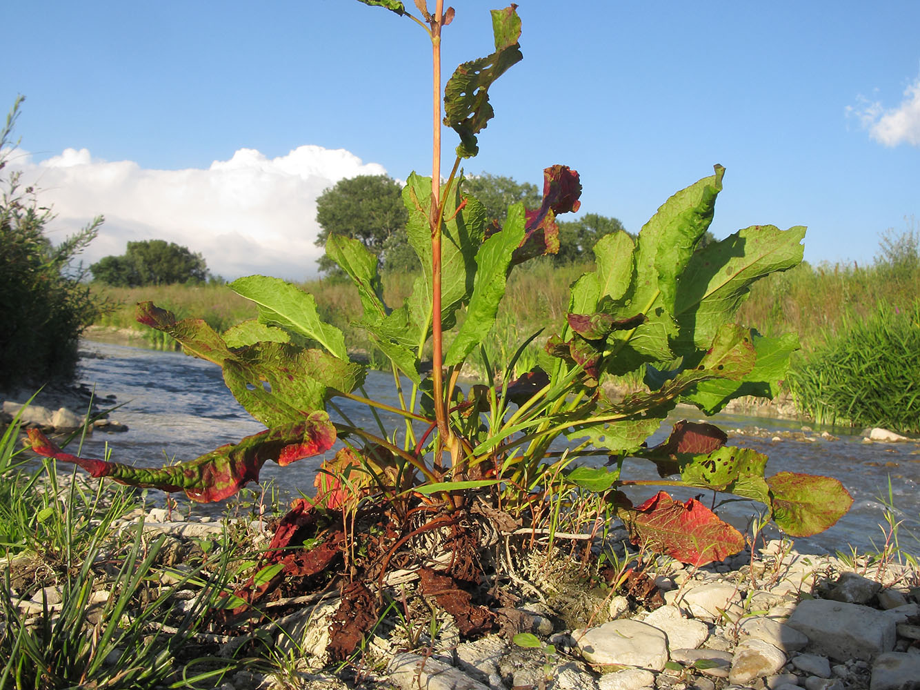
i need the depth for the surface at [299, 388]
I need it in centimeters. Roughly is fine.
84 cm.

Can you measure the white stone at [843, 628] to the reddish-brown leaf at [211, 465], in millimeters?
665 mm.

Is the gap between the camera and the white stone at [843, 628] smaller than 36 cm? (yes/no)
No.

